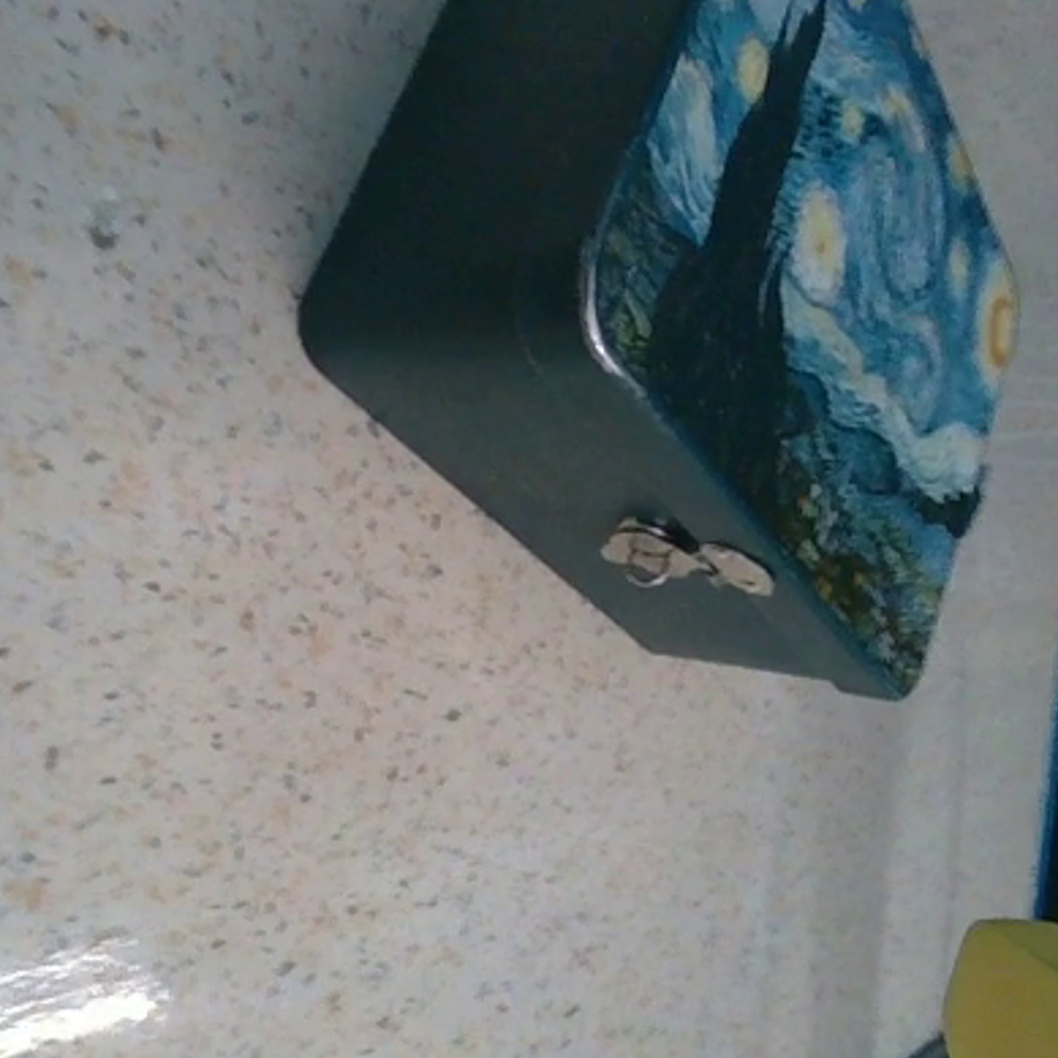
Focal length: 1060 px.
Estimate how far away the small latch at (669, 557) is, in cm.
23.8
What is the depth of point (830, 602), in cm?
23.2
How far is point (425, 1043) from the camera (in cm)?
26.4
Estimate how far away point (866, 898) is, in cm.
45.6
